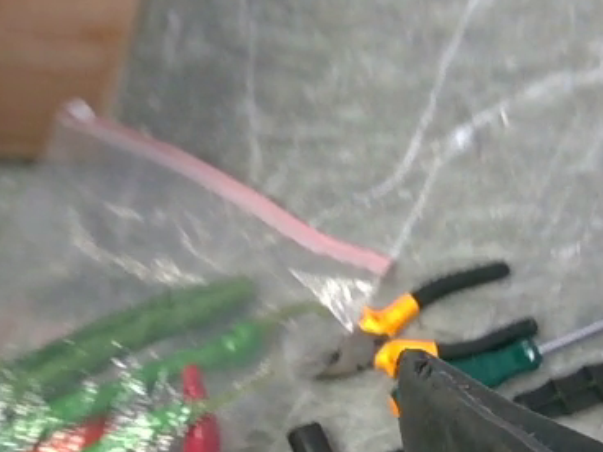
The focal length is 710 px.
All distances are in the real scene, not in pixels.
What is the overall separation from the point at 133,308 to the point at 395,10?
0.295m

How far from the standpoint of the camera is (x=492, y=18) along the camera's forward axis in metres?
0.537

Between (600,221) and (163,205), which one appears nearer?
(600,221)

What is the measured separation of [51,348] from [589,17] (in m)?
0.426

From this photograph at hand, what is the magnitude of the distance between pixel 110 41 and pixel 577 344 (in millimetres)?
415

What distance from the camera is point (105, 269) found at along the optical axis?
50.1 centimetres

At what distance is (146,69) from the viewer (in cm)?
57.3

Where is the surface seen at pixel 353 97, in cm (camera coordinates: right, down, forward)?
(3.5, -9.2, 52.8)

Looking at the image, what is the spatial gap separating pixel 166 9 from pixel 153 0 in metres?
0.017

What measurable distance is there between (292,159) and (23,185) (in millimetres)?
216

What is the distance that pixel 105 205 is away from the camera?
1.720ft

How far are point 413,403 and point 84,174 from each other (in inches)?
17.83

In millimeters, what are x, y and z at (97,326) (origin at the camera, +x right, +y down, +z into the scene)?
(-135, 66, 453)

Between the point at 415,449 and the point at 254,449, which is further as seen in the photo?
the point at 254,449

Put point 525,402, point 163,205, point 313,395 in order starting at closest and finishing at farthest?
point 525,402 → point 313,395 → point 163,205

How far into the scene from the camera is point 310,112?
52.9 cm

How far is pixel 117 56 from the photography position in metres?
0.575

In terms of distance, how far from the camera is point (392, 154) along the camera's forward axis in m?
0.503

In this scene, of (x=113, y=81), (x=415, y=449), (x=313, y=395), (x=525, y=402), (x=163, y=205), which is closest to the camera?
(x=415, y=449)

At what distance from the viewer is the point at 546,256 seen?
0.456 meters

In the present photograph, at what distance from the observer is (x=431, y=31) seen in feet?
1.774

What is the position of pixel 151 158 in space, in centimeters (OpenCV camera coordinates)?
(-11.3, -5.1, 52.6)

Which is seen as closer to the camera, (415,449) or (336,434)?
(415,449)
